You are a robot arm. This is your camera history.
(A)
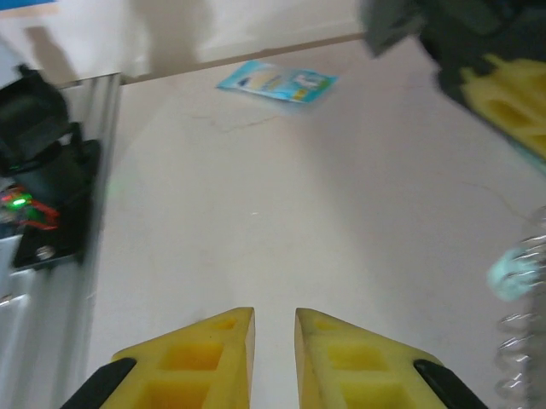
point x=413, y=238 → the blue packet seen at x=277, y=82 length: 316 millimeters.
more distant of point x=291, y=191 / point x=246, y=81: Point x=246, y=81.
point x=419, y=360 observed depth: 64 millimeters.
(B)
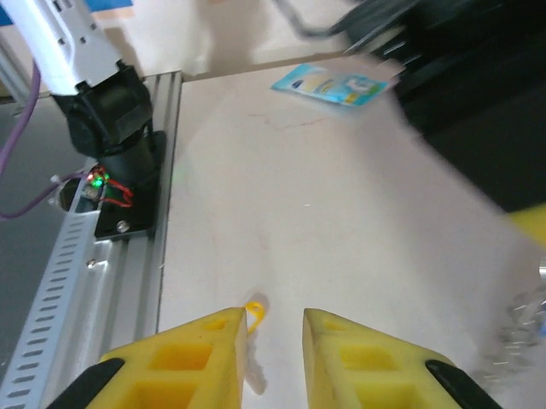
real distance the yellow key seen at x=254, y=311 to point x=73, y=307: 182 millimeters.
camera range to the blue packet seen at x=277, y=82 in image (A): 509 millimeters.
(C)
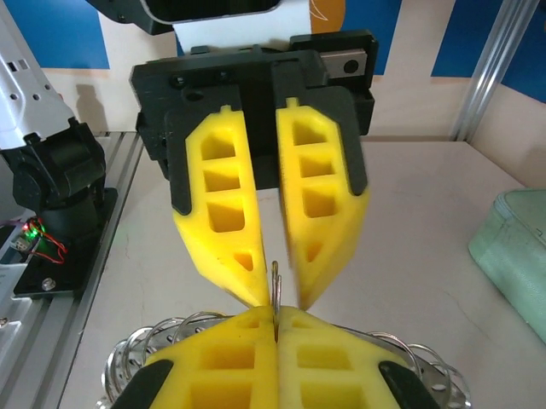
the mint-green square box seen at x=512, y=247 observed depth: 385 millimeters.
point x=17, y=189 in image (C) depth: 346 millimeters.
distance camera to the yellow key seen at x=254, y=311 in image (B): 303 millimeters.
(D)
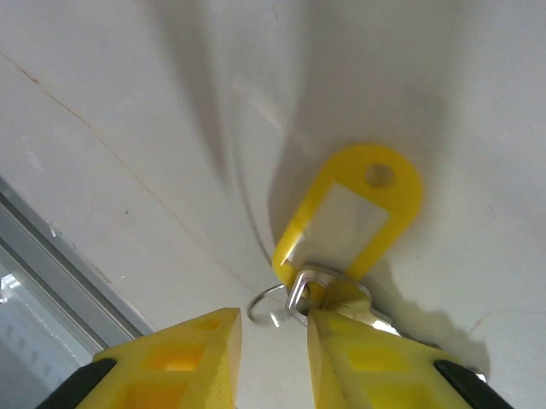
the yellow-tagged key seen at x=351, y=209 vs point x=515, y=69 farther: The yellow-tagged key seen at x=351, y=209.
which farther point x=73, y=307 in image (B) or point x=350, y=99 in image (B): Point x=350, y=99 in image (B).
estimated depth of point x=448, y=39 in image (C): 669 millimeters.
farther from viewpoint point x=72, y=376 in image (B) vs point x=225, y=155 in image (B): Point x=225, y=155 in image (B).
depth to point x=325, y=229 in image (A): 334 millimeters.
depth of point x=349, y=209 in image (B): 377 millimeters.
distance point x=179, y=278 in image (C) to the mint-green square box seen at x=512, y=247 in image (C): 389 millimeters.
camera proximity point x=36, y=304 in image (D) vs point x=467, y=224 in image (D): Point x=467, y=224 in image (D).
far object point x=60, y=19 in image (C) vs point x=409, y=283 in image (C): Point x=60, y=19 in image (C).
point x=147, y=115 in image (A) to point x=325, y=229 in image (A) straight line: 334 millimeters.
